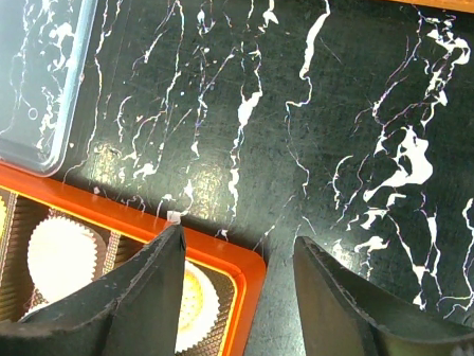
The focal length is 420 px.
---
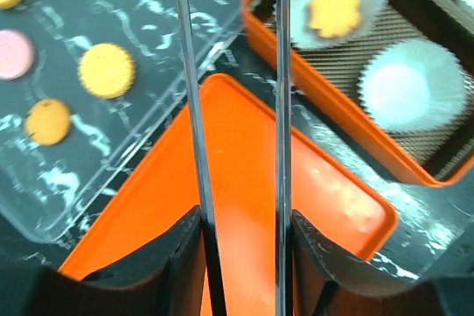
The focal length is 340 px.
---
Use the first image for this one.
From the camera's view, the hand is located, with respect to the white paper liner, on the right.
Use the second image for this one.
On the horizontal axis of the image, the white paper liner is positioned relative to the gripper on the right.
